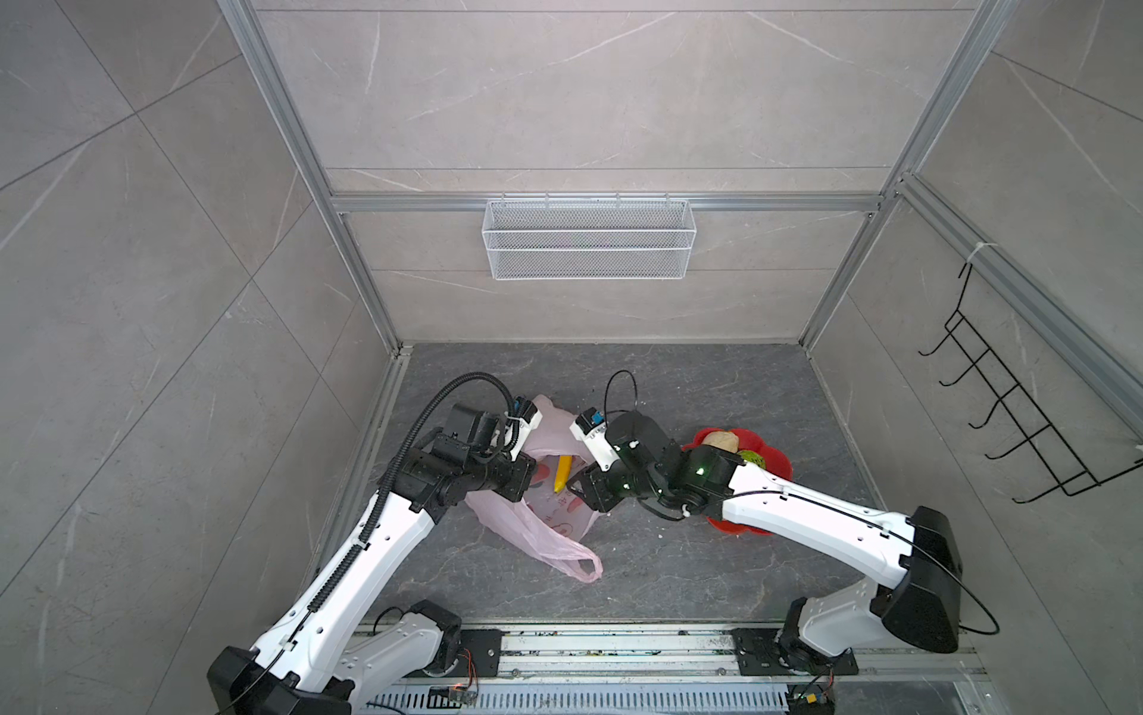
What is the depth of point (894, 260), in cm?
93.8
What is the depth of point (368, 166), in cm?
88.2
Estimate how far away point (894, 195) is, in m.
0.910
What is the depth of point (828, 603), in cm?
59.7
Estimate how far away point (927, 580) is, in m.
0.398
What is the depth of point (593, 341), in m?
1.241
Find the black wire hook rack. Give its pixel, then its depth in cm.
(1074, 476), 59.4 cm
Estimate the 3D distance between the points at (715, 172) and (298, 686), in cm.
101.7
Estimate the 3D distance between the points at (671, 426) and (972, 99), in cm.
82.6
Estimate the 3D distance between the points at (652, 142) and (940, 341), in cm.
66.6
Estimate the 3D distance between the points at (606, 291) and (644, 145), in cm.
38.2
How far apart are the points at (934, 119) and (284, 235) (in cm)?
123.8
